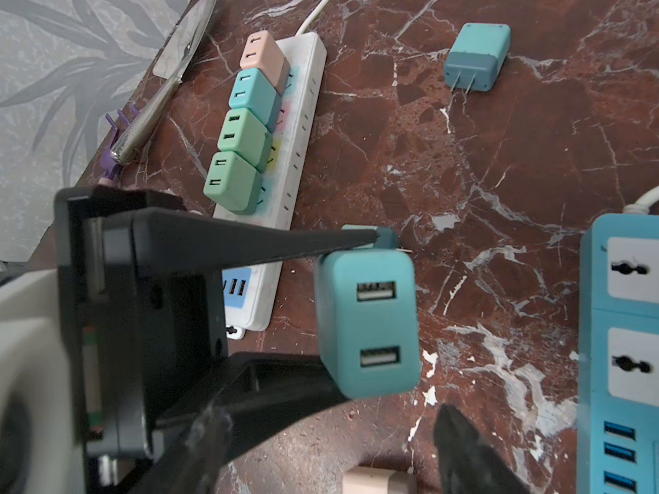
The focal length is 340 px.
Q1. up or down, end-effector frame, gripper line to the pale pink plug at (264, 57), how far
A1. Shift 76 millimetres up to line up.

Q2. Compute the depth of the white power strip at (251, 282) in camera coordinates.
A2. 305 millimetres from the camera.

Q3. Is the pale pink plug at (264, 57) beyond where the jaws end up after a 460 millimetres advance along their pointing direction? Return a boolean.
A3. False

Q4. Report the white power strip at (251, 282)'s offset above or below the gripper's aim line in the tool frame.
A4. Move 91 millimetres down.

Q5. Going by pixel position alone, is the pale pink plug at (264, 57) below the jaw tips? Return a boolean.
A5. False.

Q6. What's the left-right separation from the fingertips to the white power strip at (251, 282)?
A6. About 68 millimetres left, I think.

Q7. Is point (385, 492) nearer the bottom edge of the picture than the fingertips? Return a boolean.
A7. True.

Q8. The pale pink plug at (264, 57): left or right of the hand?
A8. That's left.

